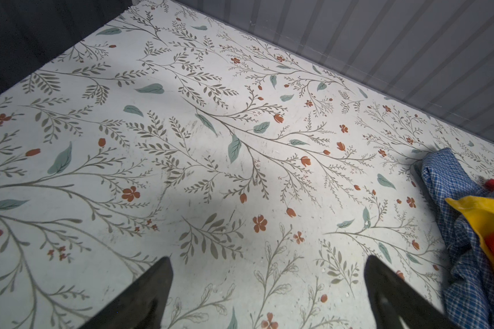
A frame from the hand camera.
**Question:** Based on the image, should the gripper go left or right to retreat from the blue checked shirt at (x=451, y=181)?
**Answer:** left

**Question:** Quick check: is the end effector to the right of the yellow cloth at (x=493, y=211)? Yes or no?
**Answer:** no

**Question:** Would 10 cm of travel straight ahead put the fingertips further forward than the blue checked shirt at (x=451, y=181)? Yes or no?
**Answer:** no

